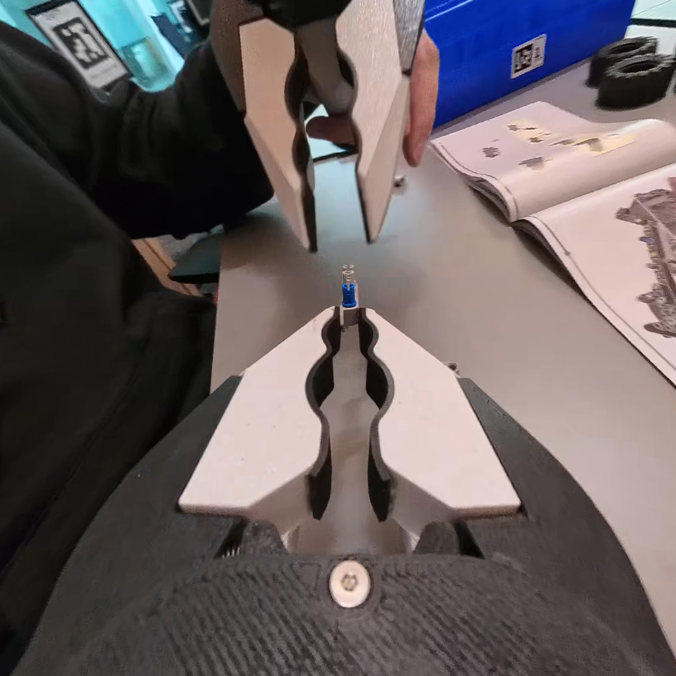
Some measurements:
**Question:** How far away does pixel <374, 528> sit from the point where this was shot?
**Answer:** The depth is 15.8 centimeters.

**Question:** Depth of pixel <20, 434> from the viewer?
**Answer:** I'd say 21.9 centimeters.

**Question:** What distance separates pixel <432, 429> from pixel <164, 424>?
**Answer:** Roughly 24.5 centimeters.

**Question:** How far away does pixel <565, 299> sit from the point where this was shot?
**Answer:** Depth: 20.4 centimeters.

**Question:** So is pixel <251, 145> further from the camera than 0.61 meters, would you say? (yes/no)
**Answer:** No

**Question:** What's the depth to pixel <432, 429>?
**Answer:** 7.8 centimeters.

